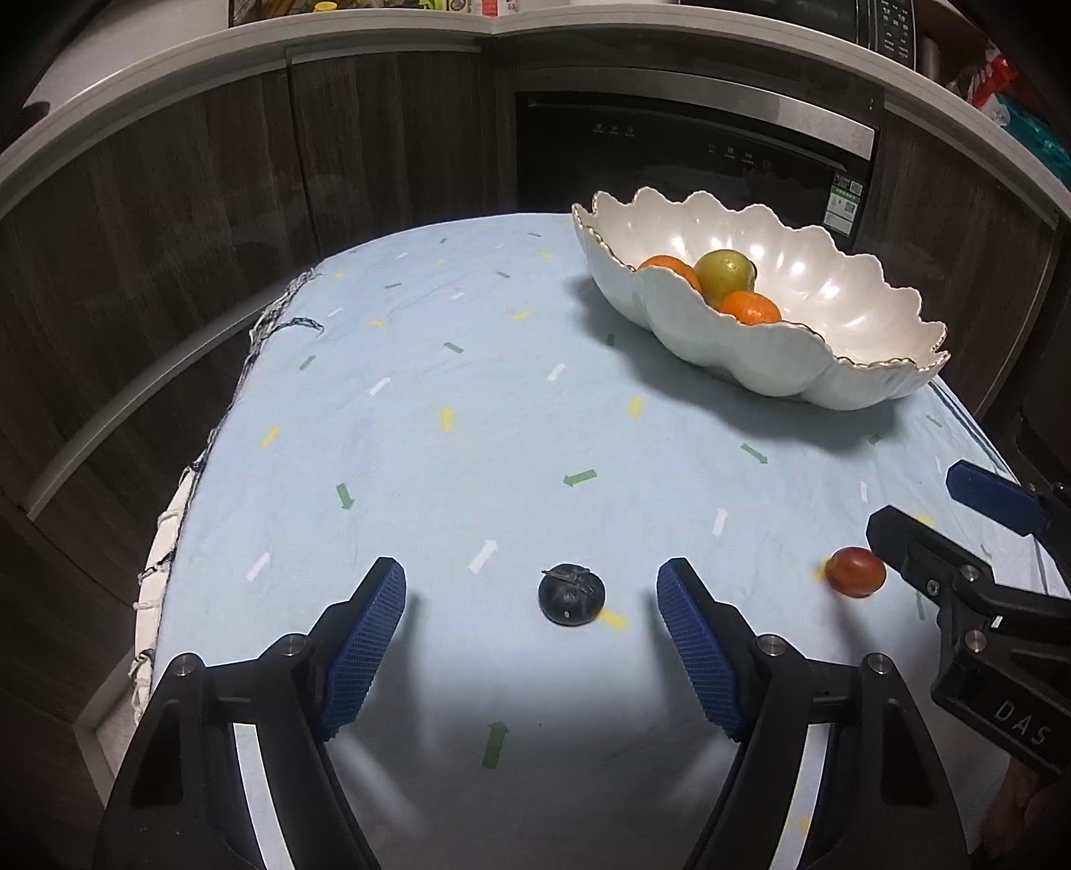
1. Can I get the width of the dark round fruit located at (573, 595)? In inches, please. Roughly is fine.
Around 1 in
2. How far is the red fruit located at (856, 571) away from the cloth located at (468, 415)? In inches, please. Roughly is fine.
Around 8 in
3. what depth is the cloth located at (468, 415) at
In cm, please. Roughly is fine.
Around 20 cm
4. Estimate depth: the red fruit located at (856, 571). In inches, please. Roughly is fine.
Around 5 in
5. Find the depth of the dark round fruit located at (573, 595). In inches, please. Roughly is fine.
Around 5 in
